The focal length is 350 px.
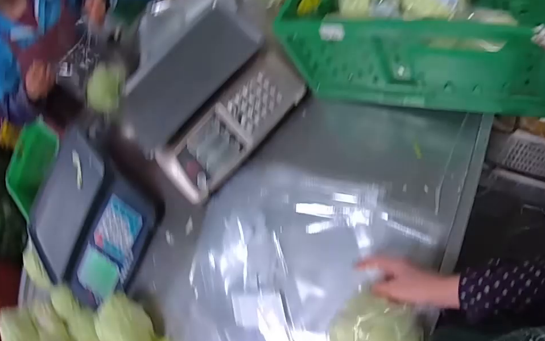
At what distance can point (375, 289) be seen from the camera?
460 mm

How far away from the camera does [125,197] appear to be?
2.424 ft

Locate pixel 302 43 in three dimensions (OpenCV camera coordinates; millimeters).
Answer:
(44, -214, 572)

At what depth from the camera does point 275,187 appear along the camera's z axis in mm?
678

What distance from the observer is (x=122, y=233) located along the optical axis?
72.4 centimetres

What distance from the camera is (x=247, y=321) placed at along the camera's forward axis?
60.4 cm

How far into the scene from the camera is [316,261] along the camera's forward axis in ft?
1.931

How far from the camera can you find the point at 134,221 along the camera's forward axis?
2.416 ft

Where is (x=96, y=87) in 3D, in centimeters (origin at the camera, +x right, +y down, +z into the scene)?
(-51.5, -19.8, 87.9)

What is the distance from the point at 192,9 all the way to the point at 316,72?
583 millimetres

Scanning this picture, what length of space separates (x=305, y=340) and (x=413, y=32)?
530 millimetres

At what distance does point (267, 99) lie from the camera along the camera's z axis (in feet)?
2.308

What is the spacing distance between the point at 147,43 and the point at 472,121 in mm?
944

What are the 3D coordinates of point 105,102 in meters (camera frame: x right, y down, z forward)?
(-0.485, -0.161, 0.891)

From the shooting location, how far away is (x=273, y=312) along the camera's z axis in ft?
1.920
